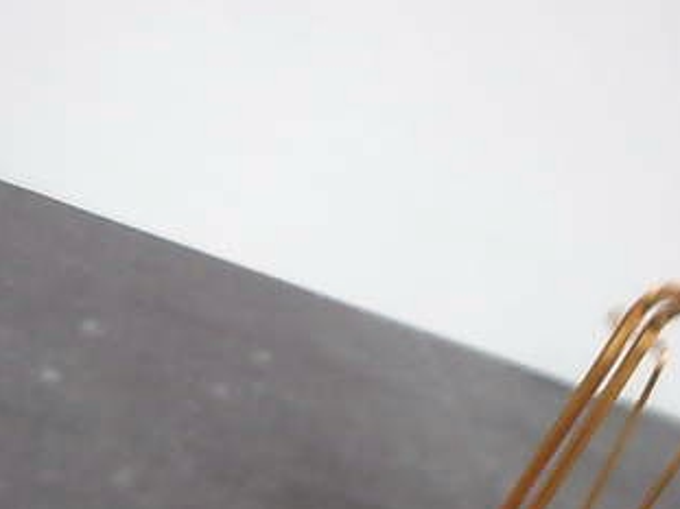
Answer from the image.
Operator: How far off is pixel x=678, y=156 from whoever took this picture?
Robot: The estimated depth of pixel x=678, y=156 from the camera is 30.5 inches.
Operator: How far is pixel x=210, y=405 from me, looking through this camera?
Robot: From where the picture was taken, pixel x=210, y=405 is about 20.5 inches away.
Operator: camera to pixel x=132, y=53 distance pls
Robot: The z-distance from the camera to pixel x=132, y=53 is 27.1 inches.
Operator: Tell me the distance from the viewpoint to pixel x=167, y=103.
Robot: The camera sees pixel x=167, y=103 at a depth of 27.6 inches.
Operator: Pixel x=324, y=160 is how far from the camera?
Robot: The image puts pixel x=324, y=160 at a depth of 28.9 inches.
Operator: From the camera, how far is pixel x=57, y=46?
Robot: The distance from the camera to pixel x=57, y=46 is 26.7 inches.
